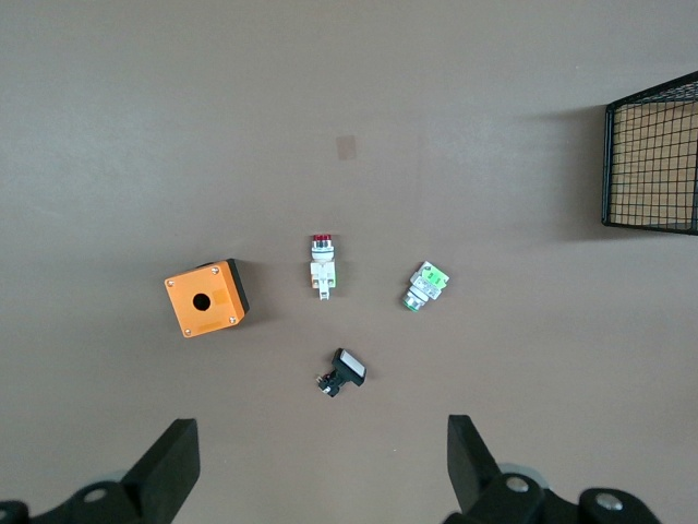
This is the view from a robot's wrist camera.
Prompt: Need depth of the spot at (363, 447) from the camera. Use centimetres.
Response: 61.4 centimetres

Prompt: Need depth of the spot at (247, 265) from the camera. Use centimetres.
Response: 56.7 centimetres

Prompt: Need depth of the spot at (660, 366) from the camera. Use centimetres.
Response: 60.0 centimetres

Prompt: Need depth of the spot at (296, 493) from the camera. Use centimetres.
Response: 62.6 centimetres

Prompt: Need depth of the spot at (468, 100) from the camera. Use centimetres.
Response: 53.6 centimetres

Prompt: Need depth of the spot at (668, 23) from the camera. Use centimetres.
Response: 52.6 centimetres

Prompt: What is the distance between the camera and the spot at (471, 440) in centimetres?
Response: 12.9 centimetres

